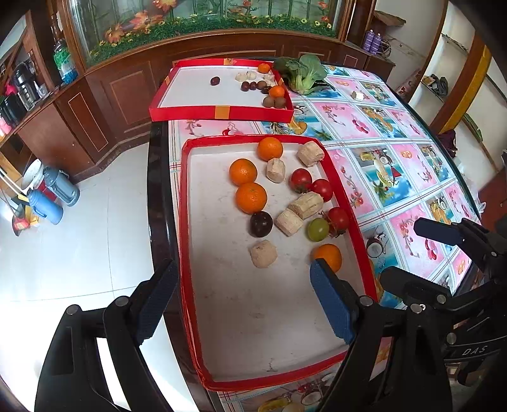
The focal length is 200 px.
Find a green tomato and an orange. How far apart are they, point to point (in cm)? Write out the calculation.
Green tomato: at (317, 229), depth ≈ 21.5 cm
Orange: at (250, 195), depth ≈ 21.5 cm
Gap in the image plane ≈ 8.7 cm
Depth gap = 21.5 − 21.5 = 0.0 cm
Straight-line distance = √(gap in the image plane² + depth gap²) = √(8.7² + 0.0²) = 8.7 cm
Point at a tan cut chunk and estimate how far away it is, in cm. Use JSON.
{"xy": [310, 153], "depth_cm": 25.8}
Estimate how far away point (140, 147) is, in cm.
129.4
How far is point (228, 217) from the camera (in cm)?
23.3
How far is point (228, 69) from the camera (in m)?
0.426
